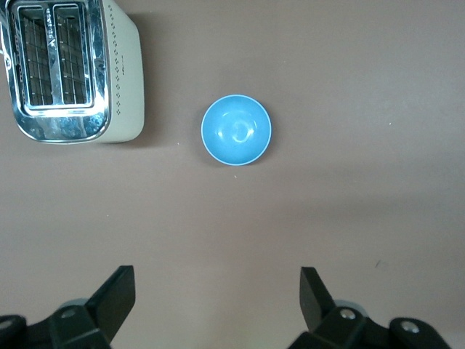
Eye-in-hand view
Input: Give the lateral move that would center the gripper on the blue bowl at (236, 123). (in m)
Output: 0.013 m to the right, approximately.
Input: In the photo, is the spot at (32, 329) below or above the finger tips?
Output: The spot at (32, 329) appears below the finger tips in the photo.
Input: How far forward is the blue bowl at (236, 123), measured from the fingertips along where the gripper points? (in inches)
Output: Estimated 16.7 in.
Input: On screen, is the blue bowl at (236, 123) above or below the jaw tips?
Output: In the image, the blue bowl at (236, 123) is above the jaw tips.
